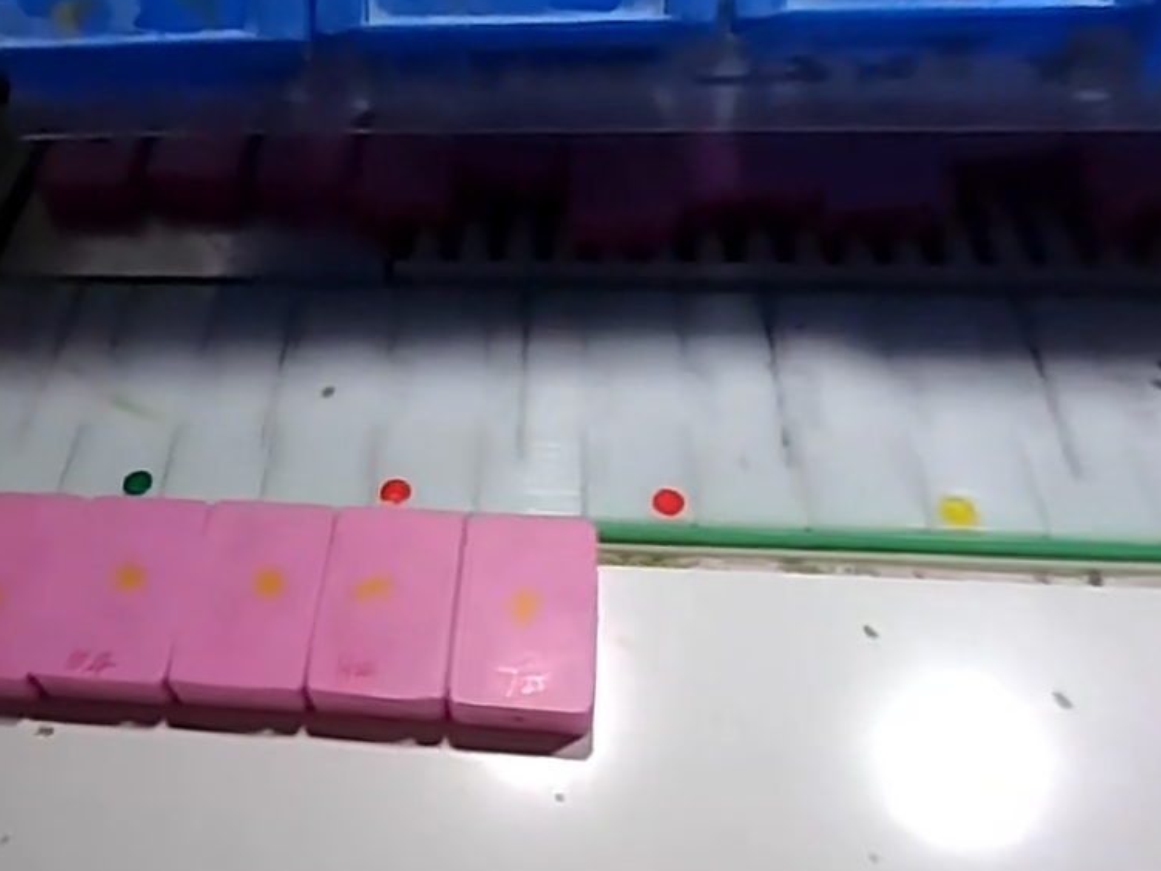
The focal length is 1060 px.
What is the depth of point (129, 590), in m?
0.347
